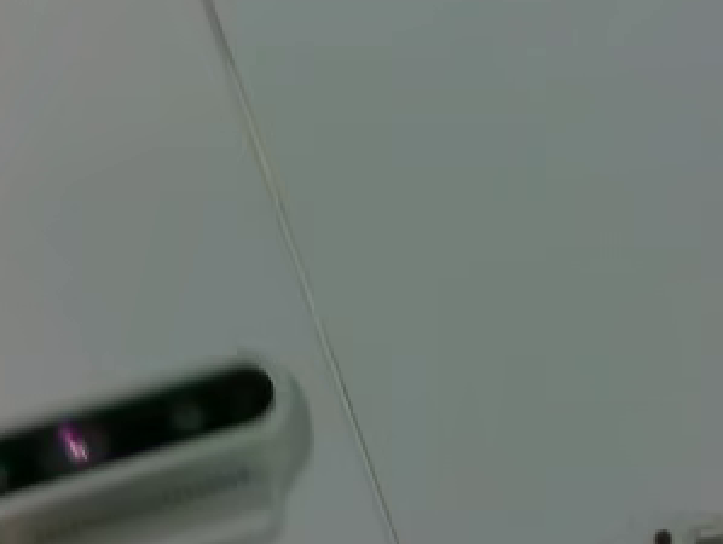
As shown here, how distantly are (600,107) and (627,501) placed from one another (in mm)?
199

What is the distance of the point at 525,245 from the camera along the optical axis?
2.398 feet

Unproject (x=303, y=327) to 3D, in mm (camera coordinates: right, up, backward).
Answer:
(-29, -28, -724)

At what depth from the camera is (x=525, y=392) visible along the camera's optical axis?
2.383 feet

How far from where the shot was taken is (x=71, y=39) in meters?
0.73

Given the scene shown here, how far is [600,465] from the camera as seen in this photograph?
726 millimetres

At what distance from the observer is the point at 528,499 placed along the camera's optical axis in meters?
0.72

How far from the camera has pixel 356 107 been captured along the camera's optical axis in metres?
0.73

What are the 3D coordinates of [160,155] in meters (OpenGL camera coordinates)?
(-0.099, 0.057, -0.728)

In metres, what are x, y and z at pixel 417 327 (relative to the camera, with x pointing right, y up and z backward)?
(0.028, -0.028, -0.726)

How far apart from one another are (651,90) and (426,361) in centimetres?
17.8

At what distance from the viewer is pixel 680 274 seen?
0.73 m

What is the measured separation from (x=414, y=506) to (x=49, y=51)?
28.7 centimetres

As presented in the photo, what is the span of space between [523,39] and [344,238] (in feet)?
0.44

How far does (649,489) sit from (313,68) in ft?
0.88

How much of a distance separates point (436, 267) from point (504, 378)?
0.214ft

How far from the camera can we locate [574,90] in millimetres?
736

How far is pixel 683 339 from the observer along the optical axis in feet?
2.40
